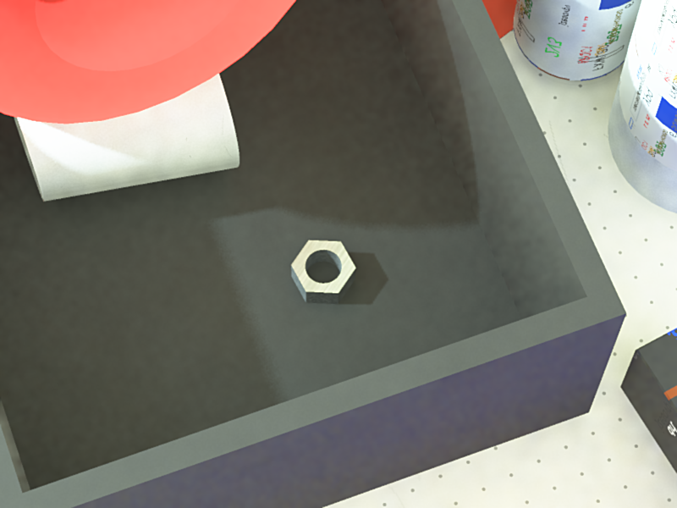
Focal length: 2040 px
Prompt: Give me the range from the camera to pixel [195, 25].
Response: About 88.6 cm

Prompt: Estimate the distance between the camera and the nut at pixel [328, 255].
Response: About 94.2 cm

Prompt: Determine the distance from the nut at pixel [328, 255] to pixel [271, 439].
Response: About 16.6 cm

